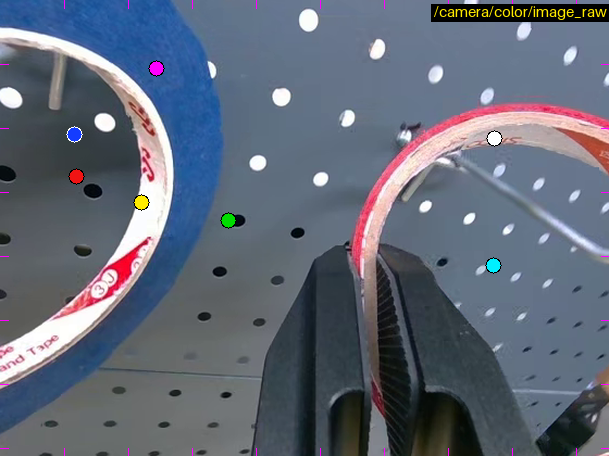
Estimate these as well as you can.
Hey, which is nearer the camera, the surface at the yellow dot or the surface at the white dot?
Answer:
the surface at the white dot
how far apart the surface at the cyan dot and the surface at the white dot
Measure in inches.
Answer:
about 5.2 inches
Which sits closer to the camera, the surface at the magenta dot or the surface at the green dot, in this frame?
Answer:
the surface at the magenta dot
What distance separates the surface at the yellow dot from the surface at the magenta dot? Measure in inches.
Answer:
about 1.6 inches
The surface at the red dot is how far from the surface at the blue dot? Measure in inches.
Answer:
about 0.6 inches
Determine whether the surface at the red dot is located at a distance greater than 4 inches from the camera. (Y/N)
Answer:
Y
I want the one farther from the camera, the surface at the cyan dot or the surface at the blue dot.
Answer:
the surface at the cyan dot
